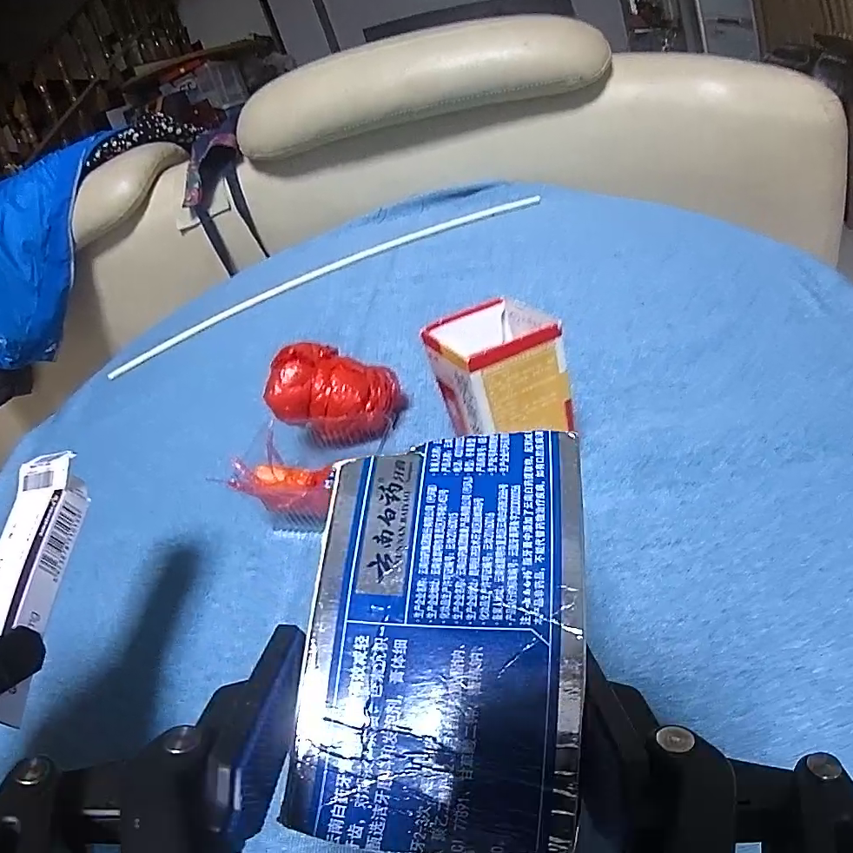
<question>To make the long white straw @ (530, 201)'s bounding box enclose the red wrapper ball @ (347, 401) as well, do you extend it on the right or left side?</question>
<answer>left</answer>
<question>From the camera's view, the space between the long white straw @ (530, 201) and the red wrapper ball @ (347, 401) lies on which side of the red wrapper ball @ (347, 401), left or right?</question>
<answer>right</answer>
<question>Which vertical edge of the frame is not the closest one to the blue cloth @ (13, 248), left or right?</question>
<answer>right</answer>
